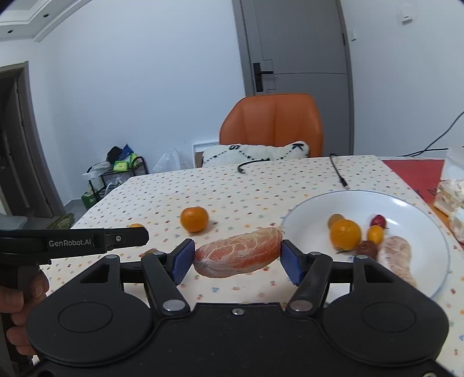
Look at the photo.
If this photo were converted to a disparity image with closer points shown lighter, which would be darker, the larger orange mandarin at (194, 219) or the peeled pinkish citrus segment?
Answer:
The larger orange mandarin.
Does moving the white round plate at (313, 229) to the image centre require increasing its x-coordinate?
Answer:
No.
